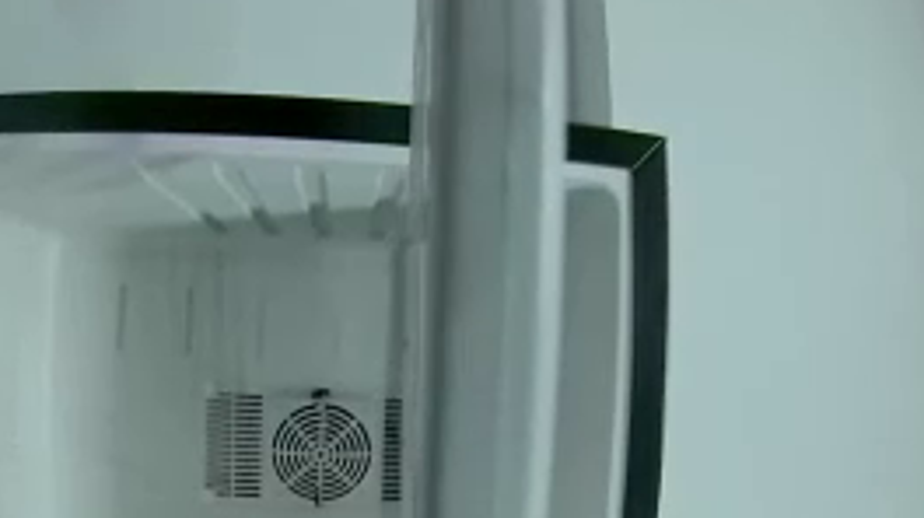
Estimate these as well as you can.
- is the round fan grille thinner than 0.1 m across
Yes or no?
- Yes.
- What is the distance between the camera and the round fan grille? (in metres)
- Somewhere near 0.428 m.
